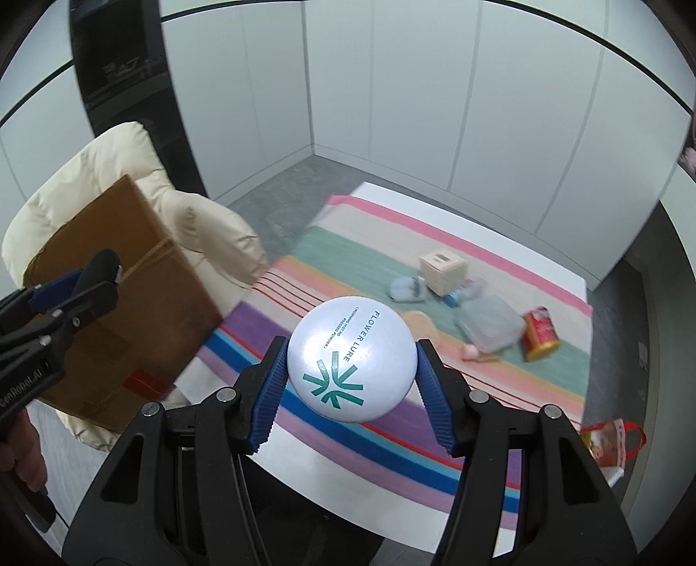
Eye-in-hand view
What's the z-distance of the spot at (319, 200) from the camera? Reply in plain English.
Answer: Its depth is about 128 cm.
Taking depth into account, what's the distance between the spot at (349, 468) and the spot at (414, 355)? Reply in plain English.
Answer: The distance is about 23 cm.
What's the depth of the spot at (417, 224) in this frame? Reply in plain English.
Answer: 49 cm from the camera.
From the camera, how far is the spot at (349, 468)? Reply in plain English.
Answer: It's roughly 24 cm from the lens.
